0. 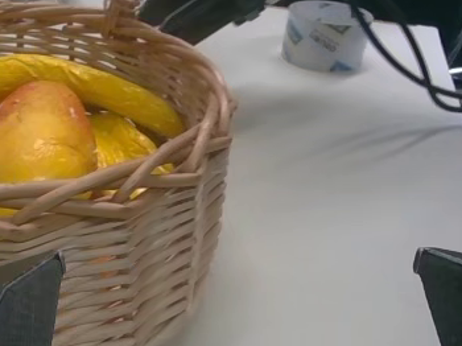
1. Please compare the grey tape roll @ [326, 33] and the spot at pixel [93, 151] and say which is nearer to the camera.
the spot at pixel [93, 151]
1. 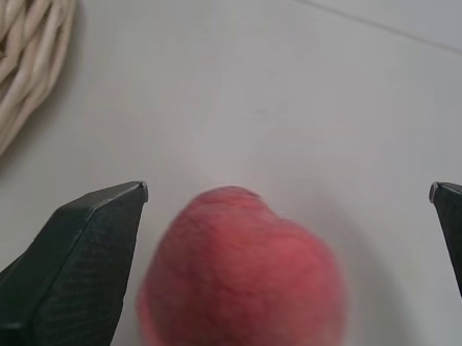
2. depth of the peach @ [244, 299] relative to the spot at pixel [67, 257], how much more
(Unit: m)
approximately 0.021 m
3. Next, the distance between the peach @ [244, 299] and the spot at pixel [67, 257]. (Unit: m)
approximately 0.037 m
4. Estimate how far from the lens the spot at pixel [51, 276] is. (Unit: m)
approximately 0.062 m
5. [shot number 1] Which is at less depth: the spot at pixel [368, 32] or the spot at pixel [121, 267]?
the spot at pixel [121, 267]
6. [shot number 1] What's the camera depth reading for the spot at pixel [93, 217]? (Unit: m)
approximately 0.073 m
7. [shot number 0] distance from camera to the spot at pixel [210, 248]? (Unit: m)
approximately 0.227 m
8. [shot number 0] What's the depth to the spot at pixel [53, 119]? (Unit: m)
approximately 0.215 m
